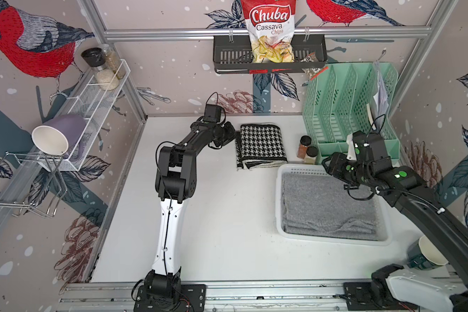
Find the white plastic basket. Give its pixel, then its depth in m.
(280, 222), 0.805 m
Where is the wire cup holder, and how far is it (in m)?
(34, 183), 0.680 m
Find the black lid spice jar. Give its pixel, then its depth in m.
(107, 79), 0.845 m
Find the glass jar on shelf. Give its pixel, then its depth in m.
(112, 59), 0.862 m
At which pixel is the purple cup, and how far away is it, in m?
(57, 136), 0.619 m
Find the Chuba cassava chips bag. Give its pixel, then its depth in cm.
(271, 38), 86.6 cm
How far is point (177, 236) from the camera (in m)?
0.66
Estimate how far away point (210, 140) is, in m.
0.84
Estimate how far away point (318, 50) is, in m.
0.96
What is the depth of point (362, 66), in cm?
105.9
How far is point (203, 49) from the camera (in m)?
1.03
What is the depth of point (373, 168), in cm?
57.8
